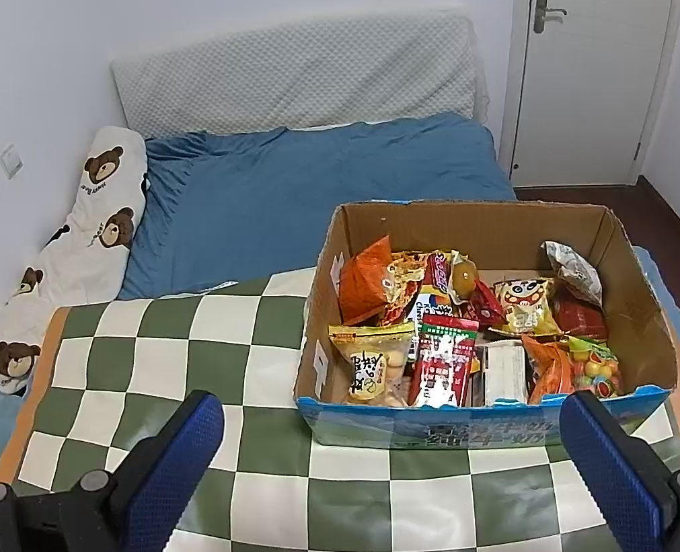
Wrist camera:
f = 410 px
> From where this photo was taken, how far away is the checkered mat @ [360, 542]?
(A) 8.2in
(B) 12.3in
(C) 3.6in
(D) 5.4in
B
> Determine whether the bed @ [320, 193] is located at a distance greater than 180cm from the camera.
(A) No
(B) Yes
A
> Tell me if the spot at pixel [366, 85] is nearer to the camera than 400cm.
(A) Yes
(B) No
A
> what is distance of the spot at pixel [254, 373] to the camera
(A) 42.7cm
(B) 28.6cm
A
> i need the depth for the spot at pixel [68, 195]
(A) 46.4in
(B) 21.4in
A
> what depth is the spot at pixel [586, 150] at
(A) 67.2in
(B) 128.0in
A
